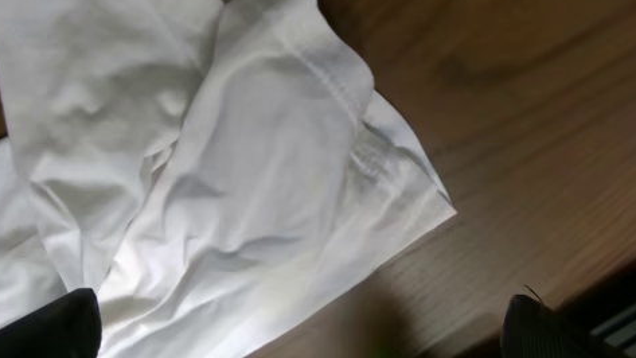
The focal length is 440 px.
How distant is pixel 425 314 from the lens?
0.945 ft

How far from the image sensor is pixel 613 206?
0.914 feet

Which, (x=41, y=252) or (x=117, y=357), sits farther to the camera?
(x=117, y=357)

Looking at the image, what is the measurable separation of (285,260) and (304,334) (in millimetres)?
57

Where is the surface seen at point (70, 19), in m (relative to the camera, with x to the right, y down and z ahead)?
(-0.111, -0.071, 0.188)

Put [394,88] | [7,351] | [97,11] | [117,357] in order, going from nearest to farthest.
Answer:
[7,351] → [97,11] → [394,88] → [117,357]

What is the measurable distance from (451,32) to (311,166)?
98 millimetres

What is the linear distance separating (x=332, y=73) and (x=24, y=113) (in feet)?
0.479

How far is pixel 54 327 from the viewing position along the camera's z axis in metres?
0.081

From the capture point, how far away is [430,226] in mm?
262

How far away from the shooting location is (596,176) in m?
0.267

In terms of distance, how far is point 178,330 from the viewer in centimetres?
26.1

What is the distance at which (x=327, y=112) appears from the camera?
21.0cm

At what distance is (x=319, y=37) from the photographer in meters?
0.191

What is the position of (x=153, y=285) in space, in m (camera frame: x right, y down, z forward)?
(-0.094, 0.061, 0.247)

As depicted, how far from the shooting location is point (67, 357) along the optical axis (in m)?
0.087

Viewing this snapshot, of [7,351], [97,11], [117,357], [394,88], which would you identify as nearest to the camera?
[7,351]

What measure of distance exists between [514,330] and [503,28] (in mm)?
174

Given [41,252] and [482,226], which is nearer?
[41,252]

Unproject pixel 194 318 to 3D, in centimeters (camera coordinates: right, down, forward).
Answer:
(-7.4, 8.3, 25.9)

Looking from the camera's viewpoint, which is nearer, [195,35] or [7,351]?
[7,351]

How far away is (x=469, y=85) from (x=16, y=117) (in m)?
0.226

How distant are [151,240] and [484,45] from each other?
0.205 meters
